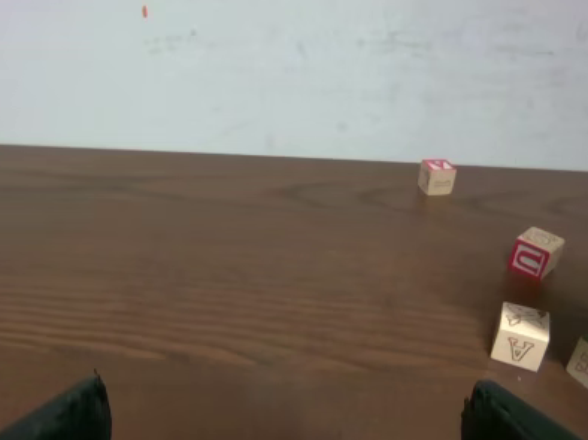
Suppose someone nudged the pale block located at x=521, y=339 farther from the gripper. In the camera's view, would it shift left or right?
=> right
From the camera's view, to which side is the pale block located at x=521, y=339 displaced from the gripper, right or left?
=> right
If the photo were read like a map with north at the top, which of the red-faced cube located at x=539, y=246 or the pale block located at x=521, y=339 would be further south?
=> the pale block
